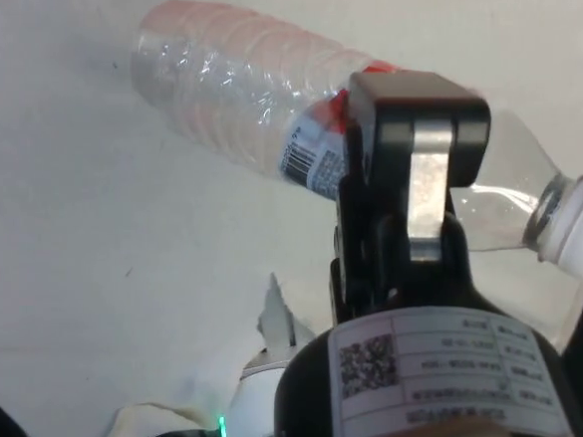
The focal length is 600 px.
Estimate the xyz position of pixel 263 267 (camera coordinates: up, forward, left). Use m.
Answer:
(-0.054, 0.671, 0.031)

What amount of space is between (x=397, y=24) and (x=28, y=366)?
567mm

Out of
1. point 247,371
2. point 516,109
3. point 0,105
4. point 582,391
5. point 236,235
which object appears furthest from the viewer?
point 582,391

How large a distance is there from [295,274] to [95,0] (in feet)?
1.20

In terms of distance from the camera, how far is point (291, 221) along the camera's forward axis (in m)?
0.62

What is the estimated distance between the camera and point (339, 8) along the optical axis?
1.532 feet

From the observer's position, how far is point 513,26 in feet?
1.67

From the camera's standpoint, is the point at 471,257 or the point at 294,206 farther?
the point at 471,257

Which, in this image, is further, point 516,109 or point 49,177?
point 516,109

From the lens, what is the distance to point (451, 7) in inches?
19.08

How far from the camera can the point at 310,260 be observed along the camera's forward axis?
26.66 inches

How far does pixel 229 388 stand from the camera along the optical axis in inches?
31.19

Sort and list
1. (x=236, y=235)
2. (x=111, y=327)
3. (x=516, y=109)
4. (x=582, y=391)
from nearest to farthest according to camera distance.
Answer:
(x=516, y=109) < (x=236, y=235) < (x=111, y=327) < (x=582, y=391)

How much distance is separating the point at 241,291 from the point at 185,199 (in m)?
0.16

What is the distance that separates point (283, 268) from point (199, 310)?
114 mm

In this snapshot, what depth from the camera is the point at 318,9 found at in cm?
46.4

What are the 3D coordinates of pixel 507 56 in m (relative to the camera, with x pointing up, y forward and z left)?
(0.140, 0.528, -0.186)

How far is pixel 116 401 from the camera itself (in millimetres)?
816

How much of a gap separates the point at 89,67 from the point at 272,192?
0.21 meters

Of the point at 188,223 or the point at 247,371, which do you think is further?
the point at 247,371

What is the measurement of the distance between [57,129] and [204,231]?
6.94 inches

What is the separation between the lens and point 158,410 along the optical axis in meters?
0.84

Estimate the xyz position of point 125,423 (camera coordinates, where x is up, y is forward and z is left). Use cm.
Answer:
(-28.8, 85.2, 23.4)
